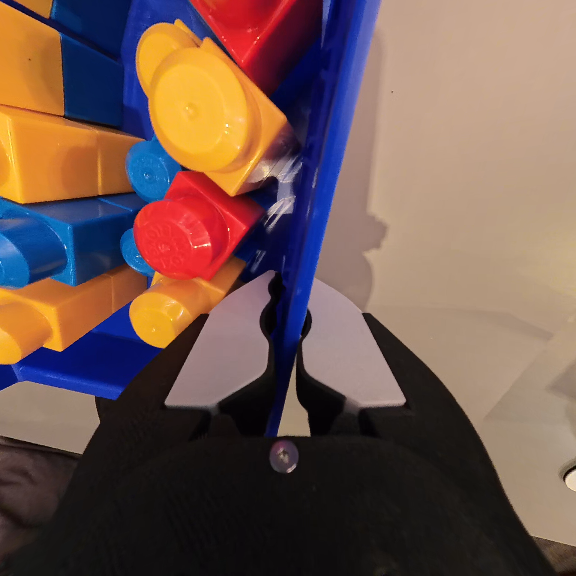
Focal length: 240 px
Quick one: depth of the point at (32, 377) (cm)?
19.1 cm
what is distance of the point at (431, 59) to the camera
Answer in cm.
12.4 cm
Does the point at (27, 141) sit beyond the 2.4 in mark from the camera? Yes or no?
yes
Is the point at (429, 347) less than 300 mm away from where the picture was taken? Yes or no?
yes
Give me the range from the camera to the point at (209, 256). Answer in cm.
8.6 cm
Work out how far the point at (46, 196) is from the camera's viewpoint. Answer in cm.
10.4 cm
